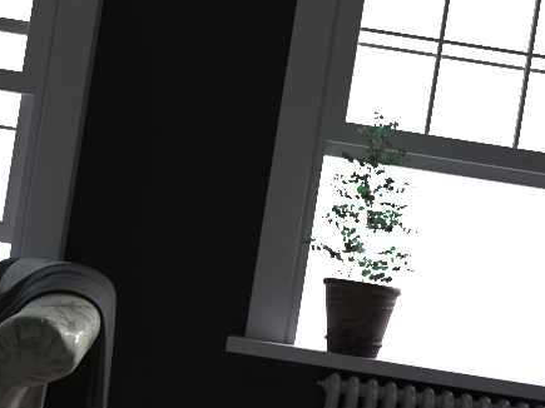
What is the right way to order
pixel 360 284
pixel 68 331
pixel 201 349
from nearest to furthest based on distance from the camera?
pixel 68 331, pixel 360 284, pixel 201 349

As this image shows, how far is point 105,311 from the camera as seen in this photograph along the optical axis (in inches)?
161

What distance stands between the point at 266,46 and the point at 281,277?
1.13m

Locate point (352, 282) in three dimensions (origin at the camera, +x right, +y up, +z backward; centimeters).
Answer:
(37, -36, -505)

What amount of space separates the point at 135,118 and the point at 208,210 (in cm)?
57

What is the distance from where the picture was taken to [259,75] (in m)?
5.47

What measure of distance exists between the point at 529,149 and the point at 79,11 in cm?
223

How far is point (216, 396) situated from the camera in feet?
17.5

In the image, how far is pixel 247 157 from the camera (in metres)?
5.44

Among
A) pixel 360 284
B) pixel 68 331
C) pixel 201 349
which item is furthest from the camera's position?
pixel 201 349

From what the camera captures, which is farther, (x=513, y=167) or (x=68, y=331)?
(x=513, y=167)

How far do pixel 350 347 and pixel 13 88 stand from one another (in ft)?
6.62

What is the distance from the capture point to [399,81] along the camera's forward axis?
17.7 ft

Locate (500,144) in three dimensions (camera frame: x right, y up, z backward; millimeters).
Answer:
(1087, 279, -5357)

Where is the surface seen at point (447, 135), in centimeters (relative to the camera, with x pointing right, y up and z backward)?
(84, 32, -536)

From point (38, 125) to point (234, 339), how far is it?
1404 mm

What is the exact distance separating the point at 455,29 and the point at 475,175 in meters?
0.70

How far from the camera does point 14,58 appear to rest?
212 inches

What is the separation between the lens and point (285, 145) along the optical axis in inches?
209

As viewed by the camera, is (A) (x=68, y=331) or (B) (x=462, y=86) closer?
(A) (x=68, y=331)

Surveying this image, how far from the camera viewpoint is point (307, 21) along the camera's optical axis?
211 inches

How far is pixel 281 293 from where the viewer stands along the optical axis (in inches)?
206
